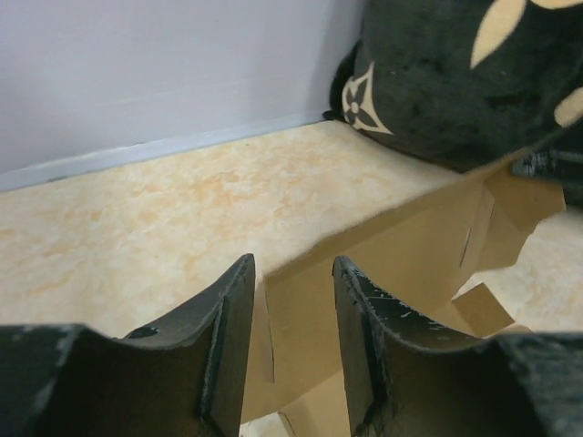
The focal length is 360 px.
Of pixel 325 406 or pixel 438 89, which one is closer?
pixel 325 406

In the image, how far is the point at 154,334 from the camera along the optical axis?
72 millimetres

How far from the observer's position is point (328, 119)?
0.678 meters

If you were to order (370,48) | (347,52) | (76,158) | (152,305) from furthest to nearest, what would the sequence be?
1. (347,52)
2. (76,158)
3. (370,48)
4. (152,305)

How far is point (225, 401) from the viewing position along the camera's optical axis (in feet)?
0.288

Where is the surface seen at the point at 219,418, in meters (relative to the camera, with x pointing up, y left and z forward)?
(-0.046, 0.018, 0.081)

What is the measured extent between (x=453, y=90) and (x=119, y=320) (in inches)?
20.31

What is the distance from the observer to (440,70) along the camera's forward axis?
47.1 centimetres

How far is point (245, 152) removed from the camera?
609mm

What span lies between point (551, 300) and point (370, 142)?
369 millimetres

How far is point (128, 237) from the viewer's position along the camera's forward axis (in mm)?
492

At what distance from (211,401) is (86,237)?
0.494 m

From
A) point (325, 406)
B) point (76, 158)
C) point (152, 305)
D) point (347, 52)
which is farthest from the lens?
point (347, 52)

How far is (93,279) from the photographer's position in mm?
449

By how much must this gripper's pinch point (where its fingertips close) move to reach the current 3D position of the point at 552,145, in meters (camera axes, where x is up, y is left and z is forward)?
(0.077, -0.201, 0.128)

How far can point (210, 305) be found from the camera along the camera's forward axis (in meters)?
0.093

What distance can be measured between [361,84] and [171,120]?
314mm

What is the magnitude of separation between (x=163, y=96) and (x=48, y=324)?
0.353 m

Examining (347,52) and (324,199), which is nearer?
(324,199)

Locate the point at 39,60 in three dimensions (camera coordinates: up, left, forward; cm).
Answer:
(20.1, 32.5, 44.6)

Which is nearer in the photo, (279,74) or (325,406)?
(325,406)

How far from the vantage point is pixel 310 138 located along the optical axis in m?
0.642

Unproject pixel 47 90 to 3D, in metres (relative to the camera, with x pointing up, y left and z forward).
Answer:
(0.175, 0.337, 0.477)

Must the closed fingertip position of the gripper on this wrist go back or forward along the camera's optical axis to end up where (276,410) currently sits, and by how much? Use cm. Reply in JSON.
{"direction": "forward", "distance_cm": 22.3}

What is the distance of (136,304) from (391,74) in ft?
1.523

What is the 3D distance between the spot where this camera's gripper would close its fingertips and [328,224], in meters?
0.383

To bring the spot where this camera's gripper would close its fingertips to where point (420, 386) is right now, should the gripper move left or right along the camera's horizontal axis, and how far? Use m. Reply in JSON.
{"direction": "right", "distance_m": 0.018}
